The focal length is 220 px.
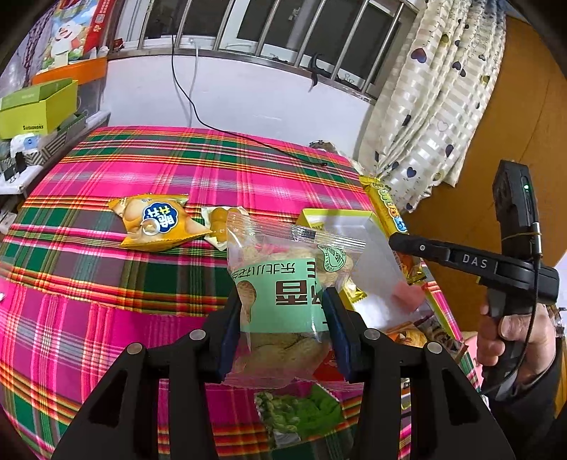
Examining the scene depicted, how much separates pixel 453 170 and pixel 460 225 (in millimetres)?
265

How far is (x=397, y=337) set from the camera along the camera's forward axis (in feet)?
0.60

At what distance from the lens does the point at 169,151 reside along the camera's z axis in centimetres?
37.5

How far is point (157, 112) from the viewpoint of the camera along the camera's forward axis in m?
0.58

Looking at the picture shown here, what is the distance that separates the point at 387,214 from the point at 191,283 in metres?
0.22

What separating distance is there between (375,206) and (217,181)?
25.2 centimetres

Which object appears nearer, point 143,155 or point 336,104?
point 143,155

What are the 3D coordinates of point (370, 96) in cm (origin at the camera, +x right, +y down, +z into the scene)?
(35.9, -57.4, 69.2)

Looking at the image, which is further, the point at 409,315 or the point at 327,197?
the point at 327,197

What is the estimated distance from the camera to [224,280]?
226mm

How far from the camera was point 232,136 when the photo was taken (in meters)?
0.50

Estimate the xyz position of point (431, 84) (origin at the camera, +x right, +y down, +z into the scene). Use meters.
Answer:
(0.560, -0.573, 0.509)

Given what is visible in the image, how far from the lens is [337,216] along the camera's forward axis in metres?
0.33

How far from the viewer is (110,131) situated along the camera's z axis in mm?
380

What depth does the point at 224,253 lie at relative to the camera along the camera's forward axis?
251 mm

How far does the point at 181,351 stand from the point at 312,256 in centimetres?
8.3

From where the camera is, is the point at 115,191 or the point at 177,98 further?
the point at 177,98

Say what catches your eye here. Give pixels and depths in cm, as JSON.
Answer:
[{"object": "green label", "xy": [284, 283], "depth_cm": 9.8}, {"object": "yellow snack pack", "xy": [159, 223], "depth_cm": 19.6}, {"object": "bar", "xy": [387, 209], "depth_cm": 21.3}, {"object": "green snack pack", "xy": [298, 413], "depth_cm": 11.9}, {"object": "curtain", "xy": [432, 106], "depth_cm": 57.4}]
